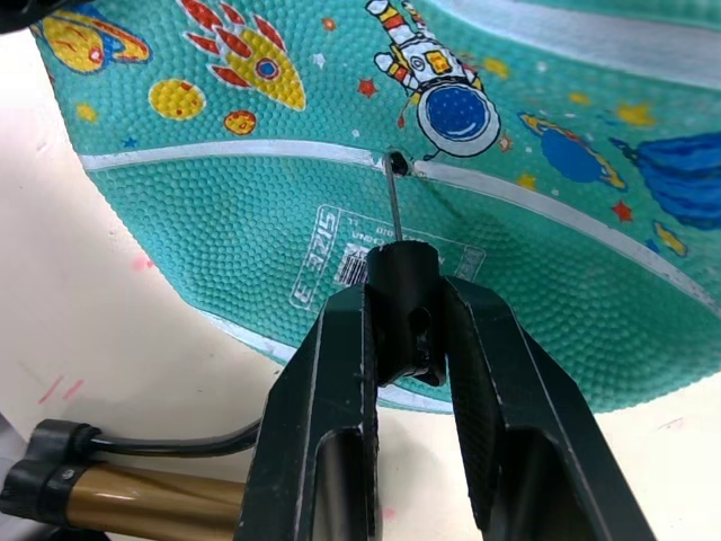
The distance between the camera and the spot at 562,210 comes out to 3.9 inches.
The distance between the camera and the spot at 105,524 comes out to 8.3 inches.
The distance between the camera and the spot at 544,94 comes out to 2.5 inches.
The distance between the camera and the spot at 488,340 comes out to 2.8 inches.
